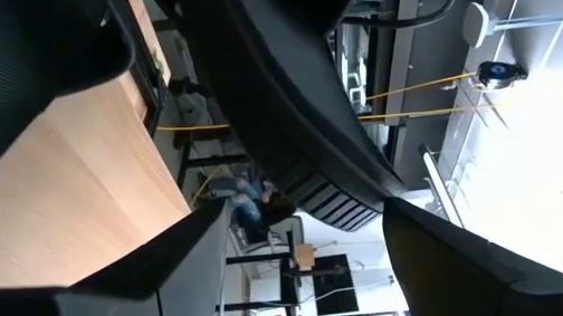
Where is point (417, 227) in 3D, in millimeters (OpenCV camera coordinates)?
(32, 16, 85)

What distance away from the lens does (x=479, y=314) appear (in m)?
0.065

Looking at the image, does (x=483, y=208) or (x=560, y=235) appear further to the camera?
(x=483, y=208)

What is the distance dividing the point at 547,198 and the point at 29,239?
3.688 m

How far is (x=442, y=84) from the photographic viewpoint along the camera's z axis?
4.160 m

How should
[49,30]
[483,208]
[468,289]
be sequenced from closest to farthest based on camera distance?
[468,289], [49,30], [483,208]

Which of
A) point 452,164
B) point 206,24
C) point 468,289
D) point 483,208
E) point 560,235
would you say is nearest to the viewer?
point 468,289

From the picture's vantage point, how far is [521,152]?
10.817 ft

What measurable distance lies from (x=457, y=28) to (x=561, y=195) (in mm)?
1823

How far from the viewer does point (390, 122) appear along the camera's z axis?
4.752 metres

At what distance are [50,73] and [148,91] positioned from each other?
0.543 m

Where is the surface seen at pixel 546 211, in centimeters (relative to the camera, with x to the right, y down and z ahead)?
(222.3, 44.9, 304.9)

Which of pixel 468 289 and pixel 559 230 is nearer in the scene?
pixel 468 289

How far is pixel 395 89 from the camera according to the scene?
421.3 centimetres

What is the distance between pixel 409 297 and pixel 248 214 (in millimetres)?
3567

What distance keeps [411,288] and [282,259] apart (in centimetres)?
336.0

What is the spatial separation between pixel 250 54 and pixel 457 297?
0.080 meters

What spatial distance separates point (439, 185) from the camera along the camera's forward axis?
11.440 ft

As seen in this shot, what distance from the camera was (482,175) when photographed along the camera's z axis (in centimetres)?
403.5

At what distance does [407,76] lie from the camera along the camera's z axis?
4081mm

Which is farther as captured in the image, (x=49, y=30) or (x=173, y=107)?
(x=173, y=107)

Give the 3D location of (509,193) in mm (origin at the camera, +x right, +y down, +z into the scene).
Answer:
(2230, 348, 3552)

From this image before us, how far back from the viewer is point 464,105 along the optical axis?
419.9 cm
